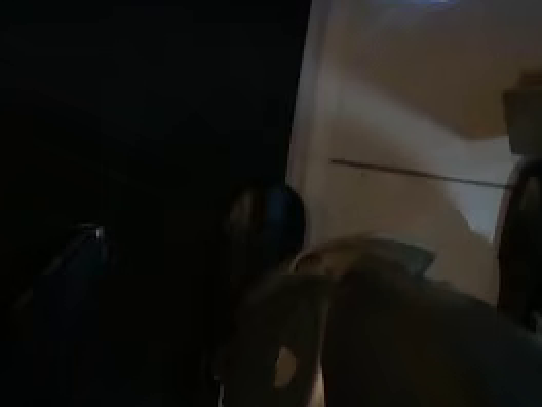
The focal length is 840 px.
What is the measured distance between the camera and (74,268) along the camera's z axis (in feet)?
0.348

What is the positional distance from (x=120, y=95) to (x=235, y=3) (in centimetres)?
11.6

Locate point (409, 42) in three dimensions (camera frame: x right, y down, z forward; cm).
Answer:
(11.8, -13.7, 69.6)

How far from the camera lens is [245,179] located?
2.138ft

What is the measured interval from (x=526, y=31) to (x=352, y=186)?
0.658 ft

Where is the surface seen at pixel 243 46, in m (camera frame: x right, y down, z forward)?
(-0.021, -0.124, 0.650)

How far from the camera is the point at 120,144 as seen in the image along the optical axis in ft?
2.169

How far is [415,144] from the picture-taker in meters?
0.709

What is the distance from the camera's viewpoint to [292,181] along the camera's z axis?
2.286 feet

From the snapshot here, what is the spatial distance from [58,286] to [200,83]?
0.564 metres

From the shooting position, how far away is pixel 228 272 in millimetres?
665

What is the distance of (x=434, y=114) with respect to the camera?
706 millimetres

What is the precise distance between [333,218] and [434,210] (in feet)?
0.288

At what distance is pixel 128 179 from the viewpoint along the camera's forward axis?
0.665 metres

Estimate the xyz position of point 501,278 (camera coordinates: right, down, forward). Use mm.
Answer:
(201, 64, 715)

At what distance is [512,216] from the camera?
70.4cm

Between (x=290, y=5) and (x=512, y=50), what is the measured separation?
0.663 ft

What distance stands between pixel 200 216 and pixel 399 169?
0.586 feet
